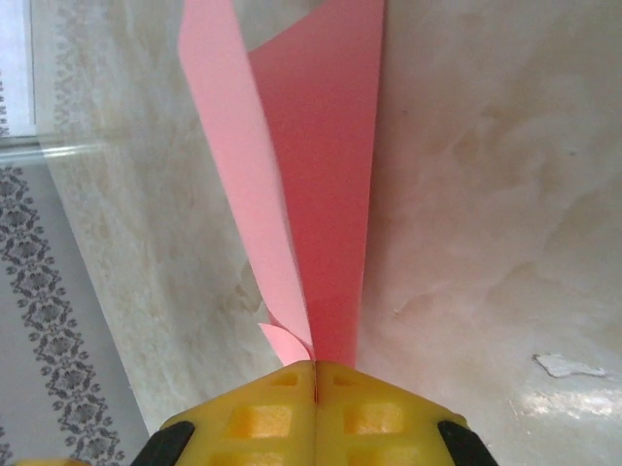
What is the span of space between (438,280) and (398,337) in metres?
0.033

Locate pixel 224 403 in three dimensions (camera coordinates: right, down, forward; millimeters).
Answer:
(-16, 30, 70)

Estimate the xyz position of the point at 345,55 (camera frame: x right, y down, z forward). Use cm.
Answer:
(1.2, -6.2, 13.0)

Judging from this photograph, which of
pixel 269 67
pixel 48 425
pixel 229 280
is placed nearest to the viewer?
pixel 269 67

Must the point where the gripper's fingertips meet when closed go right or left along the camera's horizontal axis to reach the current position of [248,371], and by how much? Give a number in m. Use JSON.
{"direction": "left", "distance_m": 0.044}

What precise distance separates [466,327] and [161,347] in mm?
370

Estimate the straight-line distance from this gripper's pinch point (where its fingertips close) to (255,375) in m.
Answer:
0.178

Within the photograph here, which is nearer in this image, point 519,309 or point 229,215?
point 519,309

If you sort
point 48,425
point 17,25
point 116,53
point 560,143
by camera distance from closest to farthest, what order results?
point 560,143
point 116,53
point 17,25
point 48,425

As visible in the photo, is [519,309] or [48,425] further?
[48,425]

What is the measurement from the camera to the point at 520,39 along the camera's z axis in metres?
0.094

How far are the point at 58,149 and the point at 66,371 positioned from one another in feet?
1.187

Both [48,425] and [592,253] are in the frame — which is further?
[48,425]

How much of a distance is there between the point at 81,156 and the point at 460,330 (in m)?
0.489

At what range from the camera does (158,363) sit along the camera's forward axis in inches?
17.45

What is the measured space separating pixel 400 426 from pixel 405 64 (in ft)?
0.336

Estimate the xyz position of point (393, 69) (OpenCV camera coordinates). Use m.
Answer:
(0.026, -0.054, 0.122)

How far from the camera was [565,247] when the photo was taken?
9.8 centimetres

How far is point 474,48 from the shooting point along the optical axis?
0.334 ft

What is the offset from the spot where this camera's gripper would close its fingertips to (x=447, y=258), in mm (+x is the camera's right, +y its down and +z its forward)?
(44, -28, 32)

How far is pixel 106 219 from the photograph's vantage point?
0.452 m

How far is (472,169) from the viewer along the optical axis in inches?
4.37

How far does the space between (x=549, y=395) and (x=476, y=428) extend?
0.033 metres

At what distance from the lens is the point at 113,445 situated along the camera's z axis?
62.9 centimetres

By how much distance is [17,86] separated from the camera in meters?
0.575

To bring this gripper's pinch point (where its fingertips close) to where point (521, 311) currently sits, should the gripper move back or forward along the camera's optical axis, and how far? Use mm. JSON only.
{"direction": "forward", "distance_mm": 18}

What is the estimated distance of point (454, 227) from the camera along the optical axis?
12.0 cm
